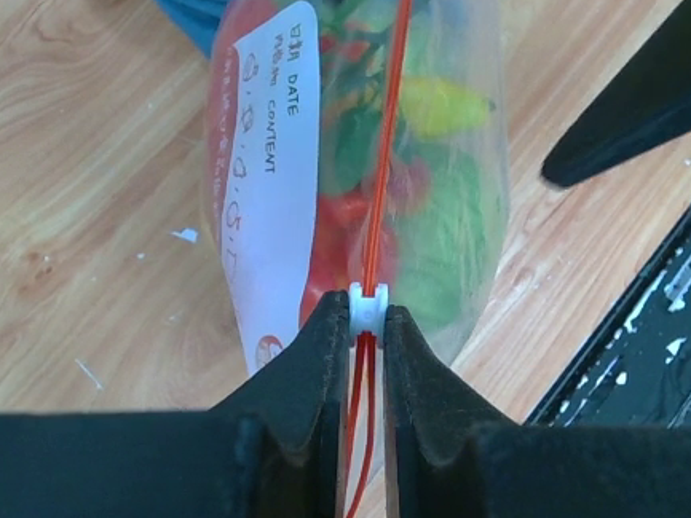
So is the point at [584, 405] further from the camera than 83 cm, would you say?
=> no
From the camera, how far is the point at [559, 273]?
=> 39.1 cm
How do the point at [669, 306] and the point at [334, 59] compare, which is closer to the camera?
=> the point at [334, 59]
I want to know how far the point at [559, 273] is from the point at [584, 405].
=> 8.4 cm
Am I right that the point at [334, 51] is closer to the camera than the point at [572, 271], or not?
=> yes
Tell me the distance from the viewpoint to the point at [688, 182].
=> 40.7 cm
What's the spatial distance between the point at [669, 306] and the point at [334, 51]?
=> 30.6 cm
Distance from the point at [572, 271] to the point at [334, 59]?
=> 25.0 cm
